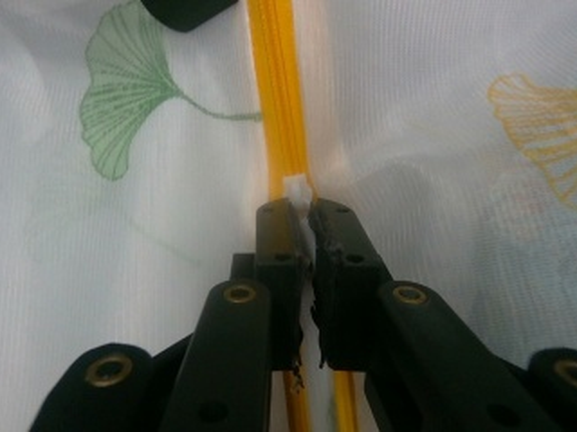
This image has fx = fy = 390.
Prompt: Give me the depth of pixel (540, 335). Use a full sentence.
Response: Looking through the camera, pixel (540, 335) is about 3.7 in away.

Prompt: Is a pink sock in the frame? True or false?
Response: False

